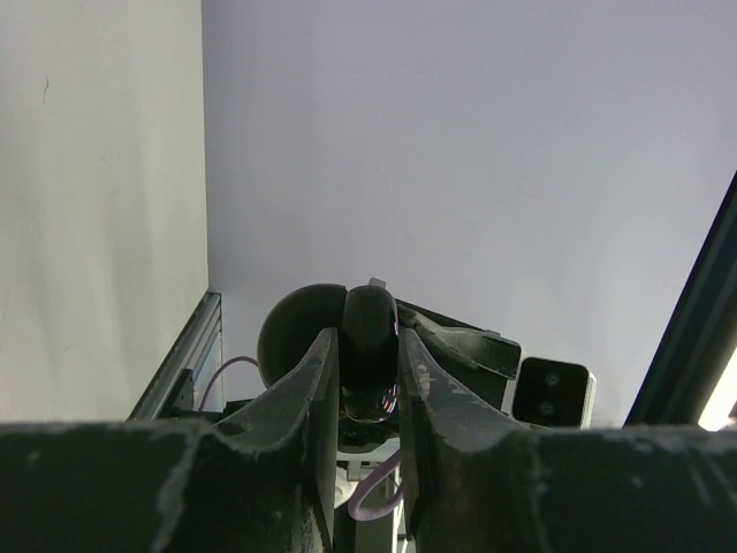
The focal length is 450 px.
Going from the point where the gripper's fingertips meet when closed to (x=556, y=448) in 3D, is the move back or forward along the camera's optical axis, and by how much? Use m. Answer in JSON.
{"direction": "back", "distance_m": 0.116}

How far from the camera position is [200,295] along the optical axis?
2.324ft

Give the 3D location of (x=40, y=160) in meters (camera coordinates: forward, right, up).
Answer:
(0.281, -0.212, 0.073)

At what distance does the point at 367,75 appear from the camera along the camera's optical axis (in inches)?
26.91

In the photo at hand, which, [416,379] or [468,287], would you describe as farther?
[468,287]

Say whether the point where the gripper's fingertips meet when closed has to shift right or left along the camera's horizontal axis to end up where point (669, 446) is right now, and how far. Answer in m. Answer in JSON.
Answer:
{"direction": "right", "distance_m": 0.025}

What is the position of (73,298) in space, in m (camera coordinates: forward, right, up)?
(0.331, -0.225, -0.017)

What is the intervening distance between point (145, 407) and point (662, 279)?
35.74 inches

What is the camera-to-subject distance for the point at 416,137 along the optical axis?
72.6 cm

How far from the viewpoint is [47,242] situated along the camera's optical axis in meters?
0.29

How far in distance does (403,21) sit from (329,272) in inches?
16.46

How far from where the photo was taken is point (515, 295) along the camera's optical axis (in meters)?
0.86

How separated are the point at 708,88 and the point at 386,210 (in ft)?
1.85

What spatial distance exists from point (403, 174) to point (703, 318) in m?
2.05

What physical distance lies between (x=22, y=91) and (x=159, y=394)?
14.88 inches

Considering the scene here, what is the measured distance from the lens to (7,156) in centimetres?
25.1

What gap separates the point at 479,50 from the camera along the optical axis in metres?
0.68

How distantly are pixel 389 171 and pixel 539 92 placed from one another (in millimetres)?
268

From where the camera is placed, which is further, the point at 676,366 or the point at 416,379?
the point at 676,366

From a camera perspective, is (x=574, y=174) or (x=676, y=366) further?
(x=676, y=366)

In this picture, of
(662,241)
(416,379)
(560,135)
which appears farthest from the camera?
(662,241)

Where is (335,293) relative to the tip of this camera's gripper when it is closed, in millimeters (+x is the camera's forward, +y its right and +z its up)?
(18, -12, 13)

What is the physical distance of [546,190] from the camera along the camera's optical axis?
778mm

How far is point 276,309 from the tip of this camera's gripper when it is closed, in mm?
39

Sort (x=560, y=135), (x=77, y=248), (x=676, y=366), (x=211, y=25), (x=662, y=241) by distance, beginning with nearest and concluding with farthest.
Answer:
(x=77, y=248)
(x=211, y=25)
(x=560, y=135)
(x=662, y=241)
(x=676, y=366)

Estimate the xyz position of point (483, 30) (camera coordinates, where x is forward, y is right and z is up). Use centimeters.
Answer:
(67.0, 16.2, 36.8)

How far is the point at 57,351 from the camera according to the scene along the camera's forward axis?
31.6 cm
